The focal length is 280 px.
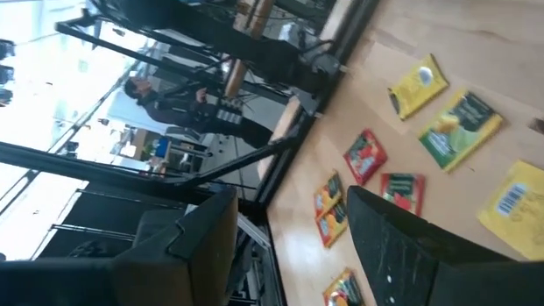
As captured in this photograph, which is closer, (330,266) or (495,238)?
(495,238)

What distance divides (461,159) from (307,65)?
14.29 inches

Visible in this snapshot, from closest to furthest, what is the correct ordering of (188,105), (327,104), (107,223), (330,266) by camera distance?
(330,266), (327,104), (188,105), (107,223)

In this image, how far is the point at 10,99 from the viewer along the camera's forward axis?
10.617 ft

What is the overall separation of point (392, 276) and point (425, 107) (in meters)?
0.343

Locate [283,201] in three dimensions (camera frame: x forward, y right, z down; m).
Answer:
(0.679, 0.027, 0.114)

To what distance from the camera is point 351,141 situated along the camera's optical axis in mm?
489

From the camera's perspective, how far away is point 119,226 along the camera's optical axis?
105.64 inches

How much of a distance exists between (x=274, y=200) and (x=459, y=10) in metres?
0.533

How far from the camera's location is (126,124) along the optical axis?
15.247ft

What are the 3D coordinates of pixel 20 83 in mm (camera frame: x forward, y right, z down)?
(3415, -3086, -849)

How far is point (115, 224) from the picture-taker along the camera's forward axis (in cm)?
268.6

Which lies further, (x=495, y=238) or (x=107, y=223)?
(x=107, y=223)

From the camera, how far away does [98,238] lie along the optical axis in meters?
2.523

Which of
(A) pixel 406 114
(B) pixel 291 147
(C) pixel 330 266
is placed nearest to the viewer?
(A) pixel 406 114

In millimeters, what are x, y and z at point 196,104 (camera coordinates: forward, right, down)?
(2102, -559, -358)

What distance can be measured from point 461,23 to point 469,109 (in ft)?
0.399

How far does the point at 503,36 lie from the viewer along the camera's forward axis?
0.969 ft

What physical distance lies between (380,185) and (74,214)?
3.071 metres

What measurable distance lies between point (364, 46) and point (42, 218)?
3.491 metres

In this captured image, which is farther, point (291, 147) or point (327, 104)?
point (291, 147)

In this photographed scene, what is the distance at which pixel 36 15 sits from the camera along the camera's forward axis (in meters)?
3.488

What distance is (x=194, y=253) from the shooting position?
0.061 metres
